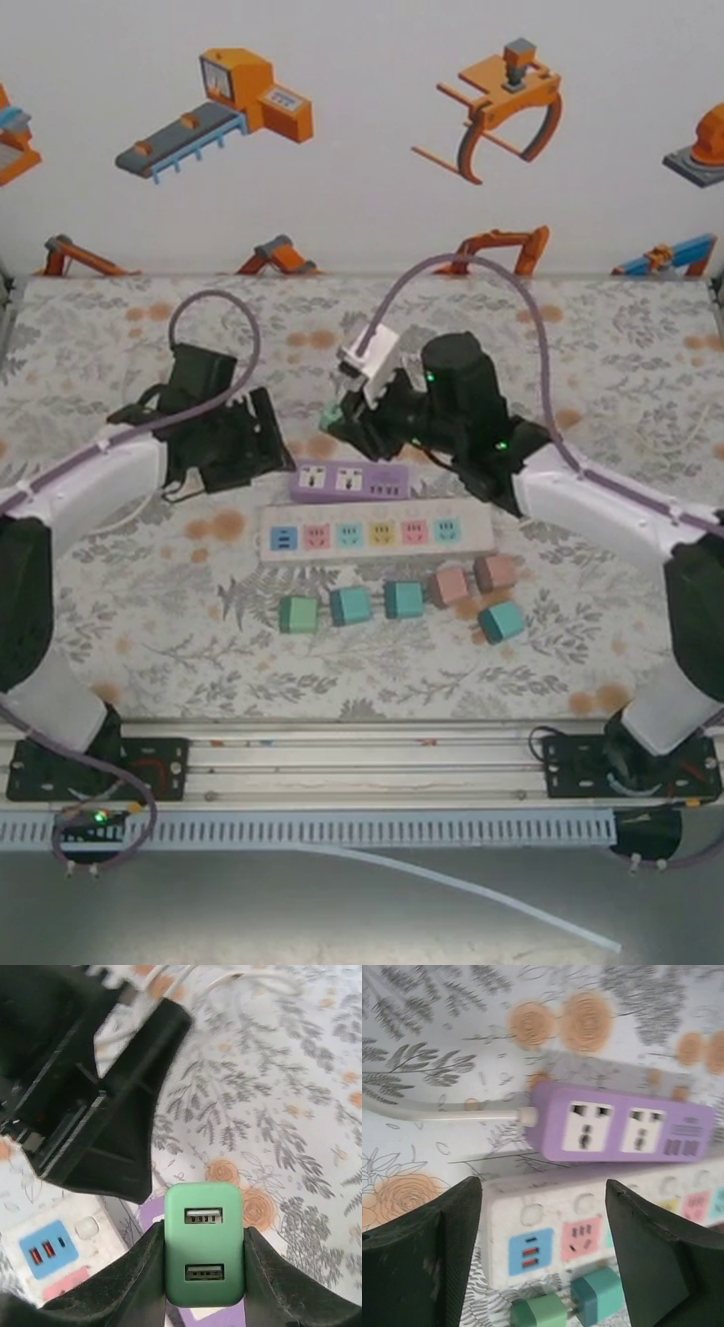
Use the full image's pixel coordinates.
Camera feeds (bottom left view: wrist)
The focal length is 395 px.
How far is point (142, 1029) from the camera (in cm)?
18.1
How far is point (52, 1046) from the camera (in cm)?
17.3
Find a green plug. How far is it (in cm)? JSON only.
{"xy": [202, 1270], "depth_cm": 12.4}
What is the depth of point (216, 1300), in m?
0.12
